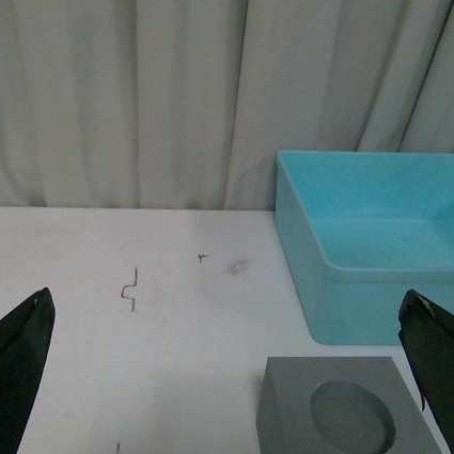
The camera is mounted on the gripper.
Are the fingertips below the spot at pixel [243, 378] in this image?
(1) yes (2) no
2
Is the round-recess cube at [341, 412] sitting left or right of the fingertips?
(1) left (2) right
2
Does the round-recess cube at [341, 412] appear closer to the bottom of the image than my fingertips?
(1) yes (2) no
1
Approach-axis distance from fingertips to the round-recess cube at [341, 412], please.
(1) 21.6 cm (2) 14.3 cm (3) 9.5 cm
3
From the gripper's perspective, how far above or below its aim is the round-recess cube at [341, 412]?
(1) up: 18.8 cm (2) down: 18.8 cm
2
